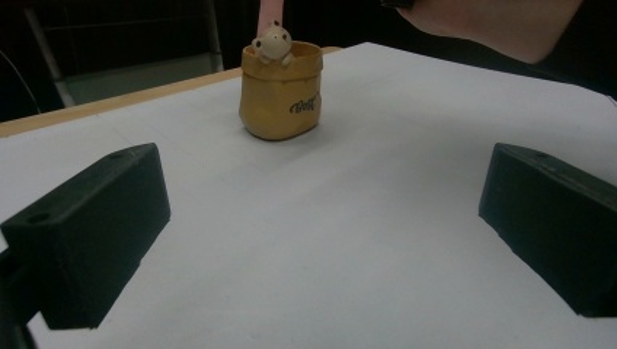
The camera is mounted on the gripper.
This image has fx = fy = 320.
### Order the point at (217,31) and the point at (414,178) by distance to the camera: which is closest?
point at (414,178)

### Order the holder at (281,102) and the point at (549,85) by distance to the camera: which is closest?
holder at (281,102)

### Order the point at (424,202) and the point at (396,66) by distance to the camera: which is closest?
point at (424,202)

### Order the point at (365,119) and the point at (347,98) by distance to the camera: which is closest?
point at (365,119)

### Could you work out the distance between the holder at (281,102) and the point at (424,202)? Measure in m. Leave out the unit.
0.150

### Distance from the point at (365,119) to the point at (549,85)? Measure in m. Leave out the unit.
0.331

